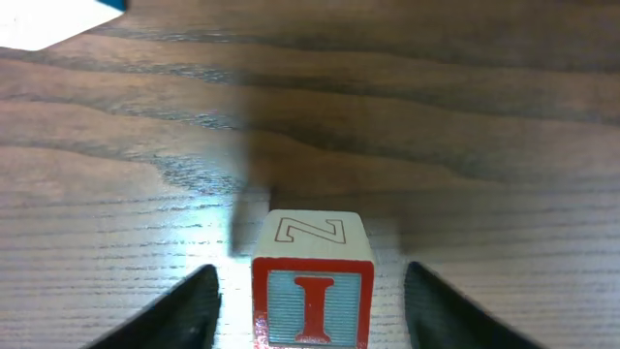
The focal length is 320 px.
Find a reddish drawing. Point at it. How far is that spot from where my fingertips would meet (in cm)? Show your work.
Where the fingertips would meet: at (306, 288), depth ~ 9.5 cm
Reddish drawing: at (289, 223), depth ~ 9.1 cm
Forward = object depth - fingertip depth = 9.1 - 9.5 = -0.4 cm
Right of the fingertips ~ -0.5 cm
Down from the fingertips ~ -2.0 cm
Distance = sqrt(forward**2 + right**2 + down**2) = sqrt((-0.4)**2 + (-0.5)**2 + (-2.0)**2) = 2.1 cm
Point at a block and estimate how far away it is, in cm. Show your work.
Location: (313, 261)
Edge pixels: (252, 279), (373, 279)
Size in the image = 373 - 252 = 121 px
Physical size ~ 2.9 cm
Distance from the camera = focal length * physical size / size in the image = 320 * 2.9 / 121 = 7.7 cm
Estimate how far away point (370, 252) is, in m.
0.078
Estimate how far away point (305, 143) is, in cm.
9.8
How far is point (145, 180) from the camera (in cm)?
10.2
